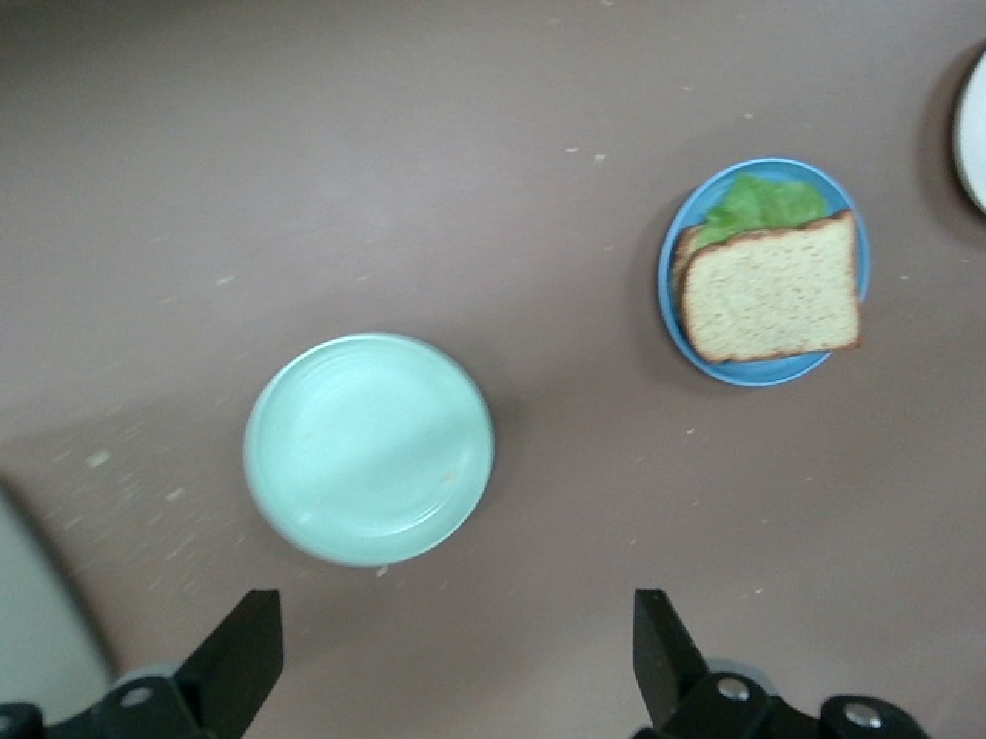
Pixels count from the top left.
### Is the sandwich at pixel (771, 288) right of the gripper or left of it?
right

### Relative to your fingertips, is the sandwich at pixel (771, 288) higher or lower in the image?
higher

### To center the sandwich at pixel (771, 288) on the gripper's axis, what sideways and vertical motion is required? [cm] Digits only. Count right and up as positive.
[24, 11]

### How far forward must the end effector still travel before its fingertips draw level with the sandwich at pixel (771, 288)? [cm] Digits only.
34

